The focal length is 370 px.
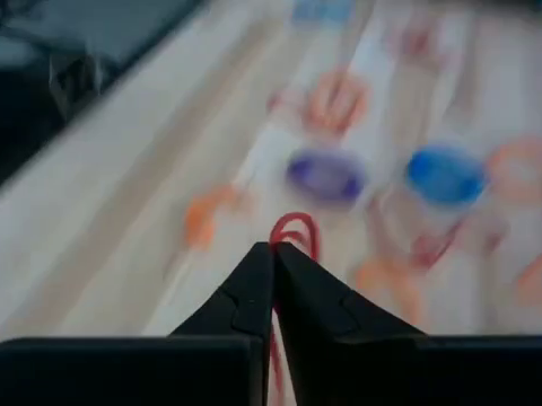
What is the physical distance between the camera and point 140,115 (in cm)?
30.3

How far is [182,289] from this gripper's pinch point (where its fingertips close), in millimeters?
125

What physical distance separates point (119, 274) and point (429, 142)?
27.0 cm

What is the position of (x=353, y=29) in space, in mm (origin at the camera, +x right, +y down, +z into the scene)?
(97, -203, 438)

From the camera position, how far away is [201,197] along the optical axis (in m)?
0.259

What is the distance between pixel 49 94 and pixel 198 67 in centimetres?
14.2

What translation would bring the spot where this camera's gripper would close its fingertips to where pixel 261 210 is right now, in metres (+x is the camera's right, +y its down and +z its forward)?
(-0.010, -0.013, 0.149)

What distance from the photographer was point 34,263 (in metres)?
0.213

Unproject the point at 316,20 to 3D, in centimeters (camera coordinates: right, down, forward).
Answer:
(5.4, -21.7, 44.0)

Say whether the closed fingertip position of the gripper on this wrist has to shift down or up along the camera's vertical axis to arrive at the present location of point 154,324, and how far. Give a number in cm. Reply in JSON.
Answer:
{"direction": "down", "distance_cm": 5.0}

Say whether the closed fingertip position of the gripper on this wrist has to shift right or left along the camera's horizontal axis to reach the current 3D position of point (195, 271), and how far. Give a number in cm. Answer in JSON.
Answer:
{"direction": "left", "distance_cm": 4.9}

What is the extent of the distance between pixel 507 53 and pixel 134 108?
42.1cm

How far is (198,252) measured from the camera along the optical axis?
0.762 ft

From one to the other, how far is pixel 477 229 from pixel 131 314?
24.0cm

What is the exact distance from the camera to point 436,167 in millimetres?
300

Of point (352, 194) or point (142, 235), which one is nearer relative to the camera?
point (142, 235)

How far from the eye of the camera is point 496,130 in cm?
34.8

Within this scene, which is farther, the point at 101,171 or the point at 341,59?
the point at 341,59

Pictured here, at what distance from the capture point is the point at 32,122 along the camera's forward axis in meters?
0.281

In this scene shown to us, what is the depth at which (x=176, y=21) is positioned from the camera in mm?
404

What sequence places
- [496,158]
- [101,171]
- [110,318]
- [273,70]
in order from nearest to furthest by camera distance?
[110,318] < [101,171] < [496,158] < [273,70]

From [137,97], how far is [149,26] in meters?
0.126

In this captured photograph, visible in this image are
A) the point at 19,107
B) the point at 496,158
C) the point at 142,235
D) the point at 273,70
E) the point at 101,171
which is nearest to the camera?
the point at 142,235

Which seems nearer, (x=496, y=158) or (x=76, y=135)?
(x=76, y=135)

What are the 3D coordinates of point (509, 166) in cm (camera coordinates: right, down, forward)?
(19.8, -3.1, 31.9)

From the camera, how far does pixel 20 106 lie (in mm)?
289

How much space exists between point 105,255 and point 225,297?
7.01 inches
